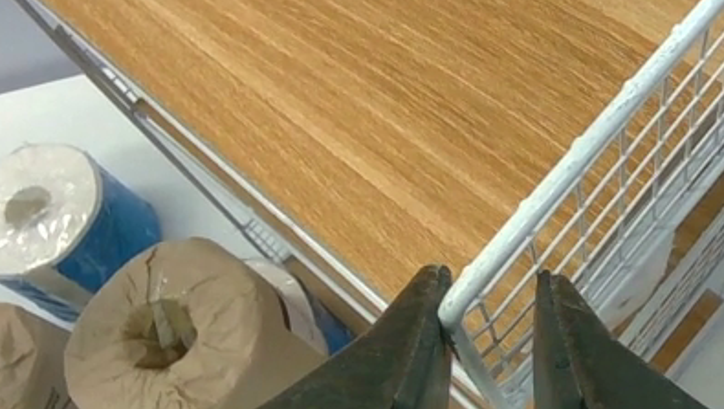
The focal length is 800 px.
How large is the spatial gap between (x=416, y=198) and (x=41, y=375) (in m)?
0.435

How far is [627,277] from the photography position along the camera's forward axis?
0.636ft

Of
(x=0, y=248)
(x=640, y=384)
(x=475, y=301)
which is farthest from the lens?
(x=0, y=248)

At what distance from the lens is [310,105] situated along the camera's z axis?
0.219 m

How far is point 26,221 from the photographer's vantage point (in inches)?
24.78

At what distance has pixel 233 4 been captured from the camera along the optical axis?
9.44 inches

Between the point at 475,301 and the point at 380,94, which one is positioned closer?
the point at 475,301

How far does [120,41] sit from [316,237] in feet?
0.293

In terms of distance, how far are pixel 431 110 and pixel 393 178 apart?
0.84 inches

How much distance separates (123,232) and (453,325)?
0.558 metres

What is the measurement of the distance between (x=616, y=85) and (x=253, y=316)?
0.263 m

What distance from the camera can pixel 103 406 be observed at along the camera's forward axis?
41.9 cm

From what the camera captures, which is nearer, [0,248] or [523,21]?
[523,21]

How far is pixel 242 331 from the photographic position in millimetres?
413

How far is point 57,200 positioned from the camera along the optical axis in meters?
0.631

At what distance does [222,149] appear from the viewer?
219 millimetres

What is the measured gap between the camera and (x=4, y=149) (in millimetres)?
805

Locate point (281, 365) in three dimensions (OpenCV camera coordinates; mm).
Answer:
(-39, 83, 425)

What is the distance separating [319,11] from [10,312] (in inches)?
16.87

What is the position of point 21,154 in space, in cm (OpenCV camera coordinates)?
(-25.4, -3.8, 65.8)

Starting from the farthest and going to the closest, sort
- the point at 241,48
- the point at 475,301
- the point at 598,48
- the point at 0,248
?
the point at 0,248 > the point at 241,48 > the point at 598,48 > the point at 475,301

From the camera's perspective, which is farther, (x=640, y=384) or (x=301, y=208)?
(x=301, y=208)

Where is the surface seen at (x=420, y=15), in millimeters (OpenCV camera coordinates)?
(17, -53, 222)
